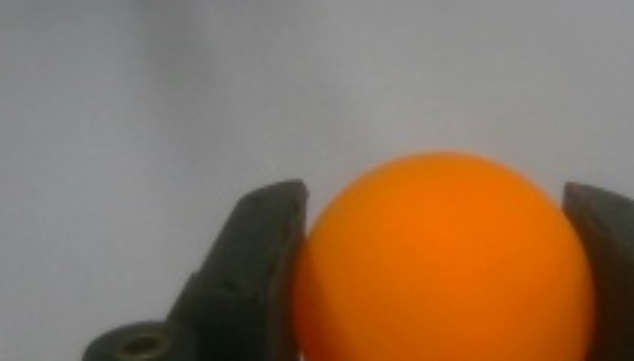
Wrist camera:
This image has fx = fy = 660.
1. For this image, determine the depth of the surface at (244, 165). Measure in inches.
6.6 inches.
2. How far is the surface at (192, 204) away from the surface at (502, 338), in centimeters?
11.3 centimeters
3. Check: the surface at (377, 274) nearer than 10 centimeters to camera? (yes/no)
yes
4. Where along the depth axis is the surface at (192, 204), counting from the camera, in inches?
The camera is 6.4 inches from the surface at (192, 204).
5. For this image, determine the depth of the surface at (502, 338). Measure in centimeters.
I'd estimate 6.1 centimeters.
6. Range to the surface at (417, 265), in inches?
Depth: 2.5 inches.
